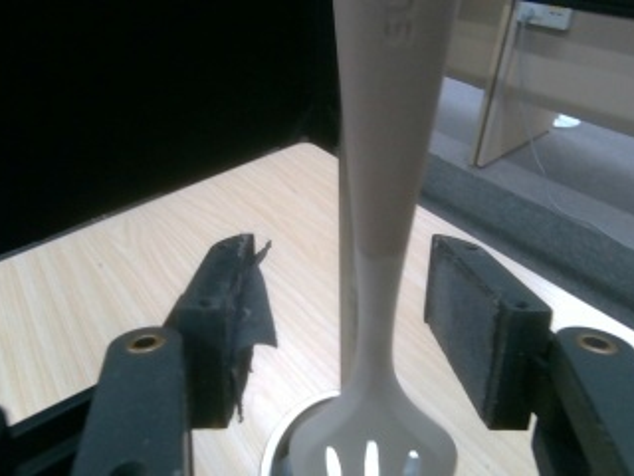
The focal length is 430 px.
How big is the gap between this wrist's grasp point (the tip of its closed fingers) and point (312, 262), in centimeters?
42.9

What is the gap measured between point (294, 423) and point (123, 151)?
52.2cm

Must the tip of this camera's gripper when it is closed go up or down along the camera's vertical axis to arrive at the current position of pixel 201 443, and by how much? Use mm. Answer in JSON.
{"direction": "down", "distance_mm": 169}

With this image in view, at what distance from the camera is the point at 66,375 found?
1.365 feet

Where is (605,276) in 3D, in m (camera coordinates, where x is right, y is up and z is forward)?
(1.064, -0.143, 1.618)

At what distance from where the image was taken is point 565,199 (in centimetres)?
199.2

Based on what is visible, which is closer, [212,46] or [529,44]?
[212,46]

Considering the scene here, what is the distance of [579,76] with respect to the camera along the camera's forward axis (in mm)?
1694

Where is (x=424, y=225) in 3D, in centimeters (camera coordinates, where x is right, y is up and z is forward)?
(14.8, 1.8, 60.0)

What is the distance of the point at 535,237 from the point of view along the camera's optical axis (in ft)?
5.908

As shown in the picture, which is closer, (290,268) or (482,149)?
(290,268)

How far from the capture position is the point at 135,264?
539mm

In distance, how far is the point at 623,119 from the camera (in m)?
1.645

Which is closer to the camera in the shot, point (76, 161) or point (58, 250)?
point (58, 250)

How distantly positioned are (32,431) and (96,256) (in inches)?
21.82

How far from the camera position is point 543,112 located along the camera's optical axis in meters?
2.321

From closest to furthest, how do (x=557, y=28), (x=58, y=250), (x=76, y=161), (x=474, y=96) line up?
1. (x=58, y=250)
2. (x=76, y=161)
3. (x=557, y=28)
4. (x=474, y=96)

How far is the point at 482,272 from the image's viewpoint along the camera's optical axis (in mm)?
87

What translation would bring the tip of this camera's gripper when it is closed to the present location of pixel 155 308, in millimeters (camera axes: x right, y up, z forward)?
(-188, -73, 369)

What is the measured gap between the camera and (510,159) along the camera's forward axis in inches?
89.05

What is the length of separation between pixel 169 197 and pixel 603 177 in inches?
86.61

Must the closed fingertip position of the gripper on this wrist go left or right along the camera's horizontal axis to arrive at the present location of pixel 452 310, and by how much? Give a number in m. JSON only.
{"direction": "right", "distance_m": 0.025}

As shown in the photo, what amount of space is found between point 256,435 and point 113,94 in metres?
0.533

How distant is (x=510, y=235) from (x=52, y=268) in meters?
1.712

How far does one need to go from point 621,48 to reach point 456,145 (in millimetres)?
905

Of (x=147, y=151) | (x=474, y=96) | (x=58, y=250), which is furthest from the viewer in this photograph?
(x=474, y=96)

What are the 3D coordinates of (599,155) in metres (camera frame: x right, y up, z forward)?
(1.473, 0.429, 2.284)
